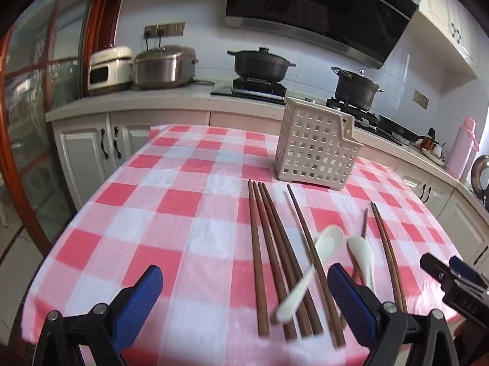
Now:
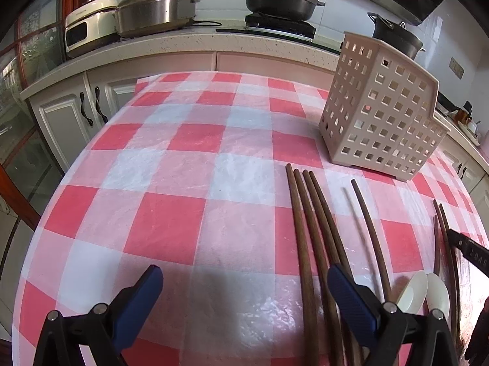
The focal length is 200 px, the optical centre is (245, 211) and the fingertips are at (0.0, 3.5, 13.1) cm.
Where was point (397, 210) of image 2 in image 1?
[326, 204]
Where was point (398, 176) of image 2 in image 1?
[331, 186]
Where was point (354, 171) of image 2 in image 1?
[295, 184]
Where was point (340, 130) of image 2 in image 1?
[282, 159]
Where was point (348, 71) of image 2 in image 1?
[285, 122]
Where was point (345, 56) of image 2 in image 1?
[285, 113]
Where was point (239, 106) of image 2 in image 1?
[223, 150]
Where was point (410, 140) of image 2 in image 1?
[330, 158]
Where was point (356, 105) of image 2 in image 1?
[287, 142]
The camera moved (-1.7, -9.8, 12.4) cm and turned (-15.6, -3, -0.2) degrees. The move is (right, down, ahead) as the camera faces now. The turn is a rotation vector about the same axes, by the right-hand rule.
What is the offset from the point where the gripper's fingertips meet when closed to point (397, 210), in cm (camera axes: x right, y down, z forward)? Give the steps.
Match in image 1: (326, 204)
Lens distortion: large, but it mostly cancels out here
With the camera's turn undone = (326, 204) rotated by (15.6, 3, 0.2) degrees = (343, 147)
Parallax in y = 147 - 210 = -63 px
Pixels from centre = 147 - 211 = -64 px
Depth = (focal length * move down - pixels from centre * move ahead) / parallax = (200 * (-9.8) - (-64) * 12.4) / (-63) = (-1960 - (-793.6)) / (-63) = -1166.4 / (-63) = 18.5 cm
Right of the camera ≈ 17.7 cm
Down from the camera ≈ -0.1 cm
From the fingertips = (right, down, depth) - fingertips = (17.7, -0.1, 18.5) - (0.0, 3.5, 13.1) = (17.7, -3.6, 5.4) cm
Between the fingers? no
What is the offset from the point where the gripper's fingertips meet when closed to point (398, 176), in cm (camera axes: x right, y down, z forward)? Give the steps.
Match in image 1: (331, 186)
Lens distortion: too large to triangulate
Depth ≈ 20.8 cm
Right of the camera ≈ 20.5 cm
Down from the camera ≈ -4.6 cm
From the fingertips = (right, down, depth) - fingertips = (20.5, -4.6, 20.8) - (0.0, 3.5, 13.1) = (20.5, -8.1, 7.7) cm
Between the fingers? no
